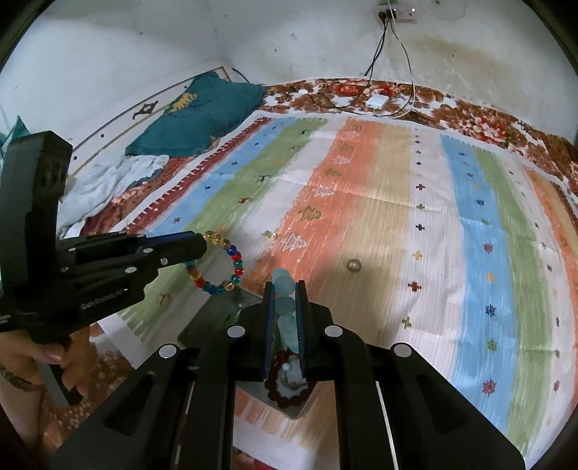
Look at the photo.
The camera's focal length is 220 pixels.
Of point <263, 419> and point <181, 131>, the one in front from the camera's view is point <263, 419>.
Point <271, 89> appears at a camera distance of 96 centimetres.
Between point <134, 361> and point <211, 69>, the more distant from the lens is point <211, 69>.
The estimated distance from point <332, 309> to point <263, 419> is 16 centimetres.
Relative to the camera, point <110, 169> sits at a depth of 58 centimetres.
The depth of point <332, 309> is 27 centimetres.
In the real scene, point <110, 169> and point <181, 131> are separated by 30 centimetres, point to point.
